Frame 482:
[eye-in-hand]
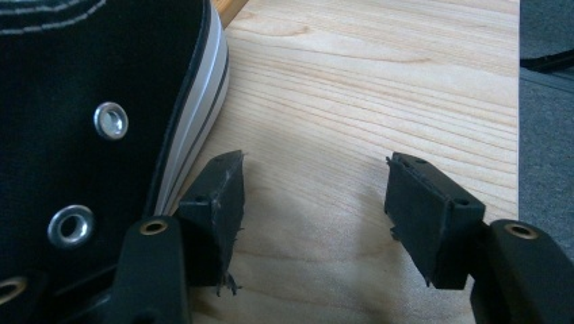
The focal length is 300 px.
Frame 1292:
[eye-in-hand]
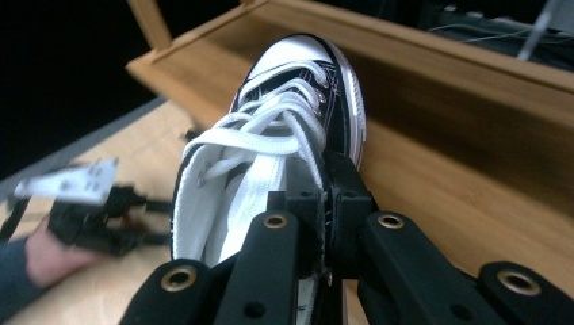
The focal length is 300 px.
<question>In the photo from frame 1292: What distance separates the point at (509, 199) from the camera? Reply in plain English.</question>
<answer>Around 7.1 inches.</answer>
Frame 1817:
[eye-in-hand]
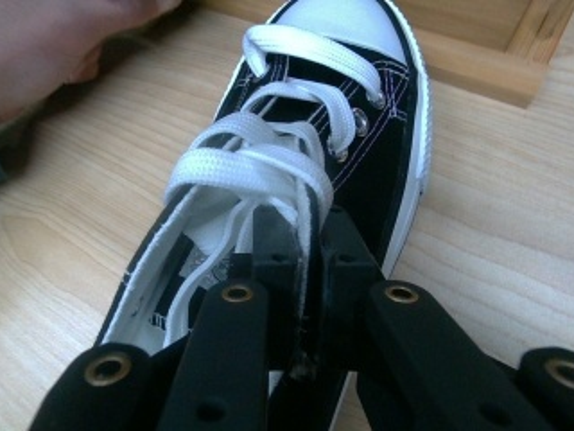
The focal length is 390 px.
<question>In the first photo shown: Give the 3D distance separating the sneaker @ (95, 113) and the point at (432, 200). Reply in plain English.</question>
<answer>The distance is about 3.2 inches.</answer>
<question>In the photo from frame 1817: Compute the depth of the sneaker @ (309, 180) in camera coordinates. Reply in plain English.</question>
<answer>The camera is 3.9 inches from the sneaker @ (309, 180).</answer>
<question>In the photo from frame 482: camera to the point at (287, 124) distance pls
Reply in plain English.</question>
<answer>It's about 5.0 inches away.</answer>
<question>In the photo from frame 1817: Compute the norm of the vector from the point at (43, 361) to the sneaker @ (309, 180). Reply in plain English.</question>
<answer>roughly 6.6 inches</answer>
